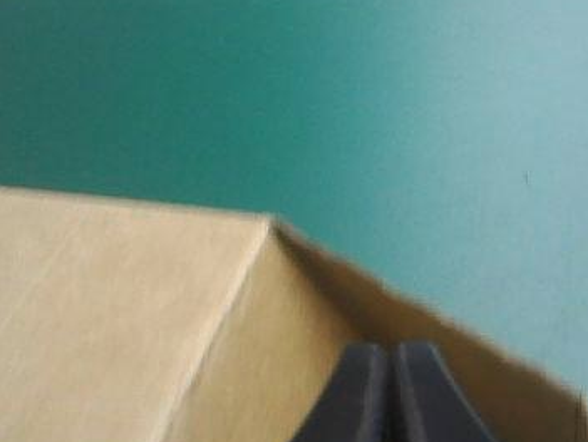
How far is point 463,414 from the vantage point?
0.10 meters

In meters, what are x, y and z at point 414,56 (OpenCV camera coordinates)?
(0.082, -0.113, 0.558)

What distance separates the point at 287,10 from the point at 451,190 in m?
0.21

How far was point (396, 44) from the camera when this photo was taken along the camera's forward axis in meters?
0.57

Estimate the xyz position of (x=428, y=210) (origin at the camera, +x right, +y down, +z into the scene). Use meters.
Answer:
(0.079, -0.006, 0.484)

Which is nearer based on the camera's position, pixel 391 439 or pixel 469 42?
pixel 391 439

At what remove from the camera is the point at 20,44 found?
2.137 ft

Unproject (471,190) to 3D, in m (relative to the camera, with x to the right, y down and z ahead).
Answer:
(0.106, -0.018, 0.486)

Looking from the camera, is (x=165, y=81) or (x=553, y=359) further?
(x=165, y=81)

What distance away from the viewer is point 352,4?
60.2 centimetres

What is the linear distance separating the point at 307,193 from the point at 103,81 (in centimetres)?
19.3

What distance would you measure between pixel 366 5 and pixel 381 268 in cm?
22.5

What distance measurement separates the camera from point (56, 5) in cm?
67.2

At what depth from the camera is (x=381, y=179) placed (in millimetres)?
505

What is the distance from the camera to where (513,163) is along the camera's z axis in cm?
49.0

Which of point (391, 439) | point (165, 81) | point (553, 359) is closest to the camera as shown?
point (391, 439)

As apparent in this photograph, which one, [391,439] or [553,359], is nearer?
[391,439]

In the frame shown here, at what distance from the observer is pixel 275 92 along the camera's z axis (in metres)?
0.57

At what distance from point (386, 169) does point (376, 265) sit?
0.07 m

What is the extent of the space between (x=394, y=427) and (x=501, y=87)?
0.46 meters

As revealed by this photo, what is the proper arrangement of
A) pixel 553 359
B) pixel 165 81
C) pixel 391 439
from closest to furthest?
1. pixel 391 439
2. pixel 553 359
3. pixel 165 81

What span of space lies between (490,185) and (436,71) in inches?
4.04

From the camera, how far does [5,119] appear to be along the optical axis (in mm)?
607
